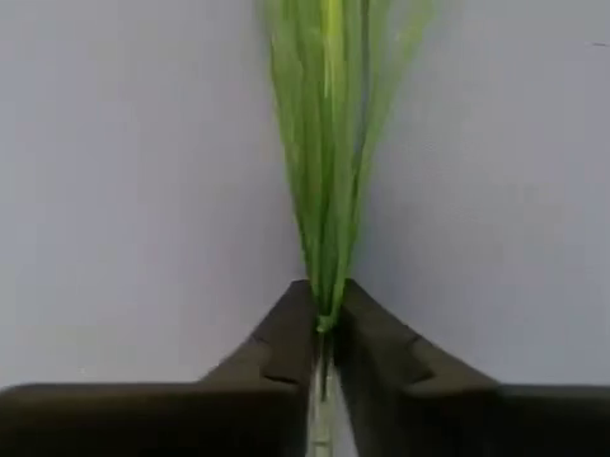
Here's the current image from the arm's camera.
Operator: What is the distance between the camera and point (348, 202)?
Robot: Approximately 10.2 cm
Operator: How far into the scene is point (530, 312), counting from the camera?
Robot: Approximately 10.0 cm
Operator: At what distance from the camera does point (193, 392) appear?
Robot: Approximately 3.4 cm
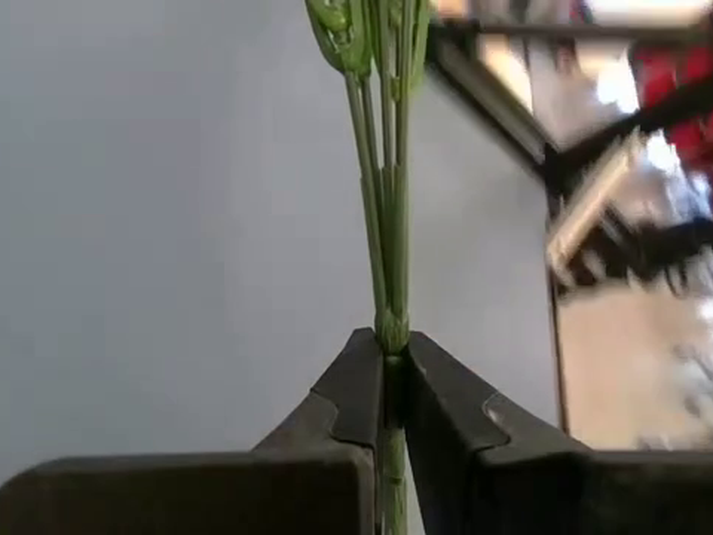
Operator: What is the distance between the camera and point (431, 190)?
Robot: Approximately 38.8 cm
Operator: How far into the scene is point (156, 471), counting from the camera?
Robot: Approximately 3.5 cm
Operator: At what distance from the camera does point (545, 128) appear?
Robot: Approximately 55.1 cm
